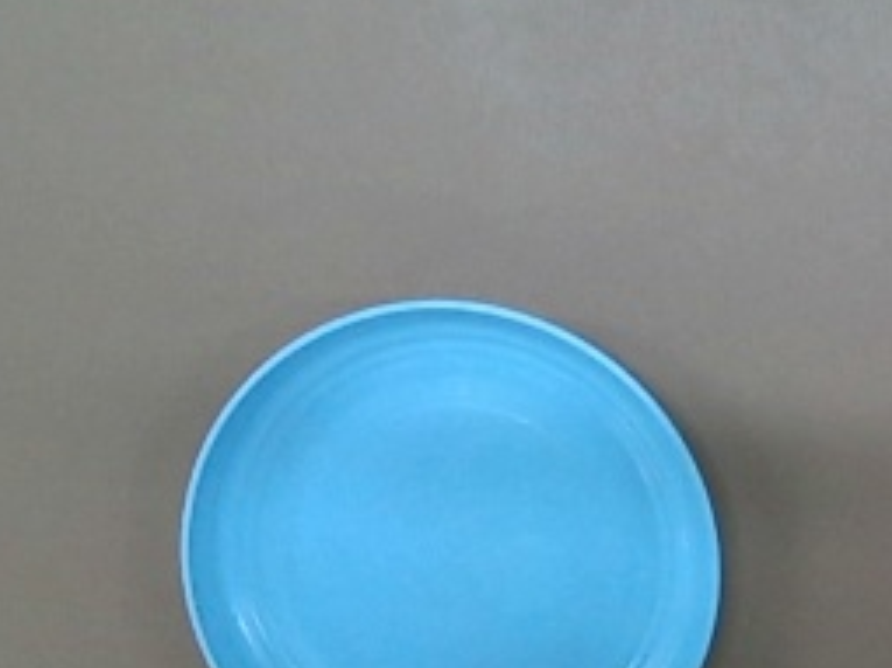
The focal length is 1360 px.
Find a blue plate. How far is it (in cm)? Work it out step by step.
Position in the image: (449, 533)
Opposite edges: (183, 561), (718, 561)
Apparent span = 718 − 183 = 535 px
True span ≈ 19.8 cm
Depth = focal length × true span ÷ apparent span = 1360 × 19.8 ÷ 535 = 50.3 cm
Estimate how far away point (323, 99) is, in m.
0.482
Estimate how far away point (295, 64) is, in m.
0.480
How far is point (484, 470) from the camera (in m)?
0.508
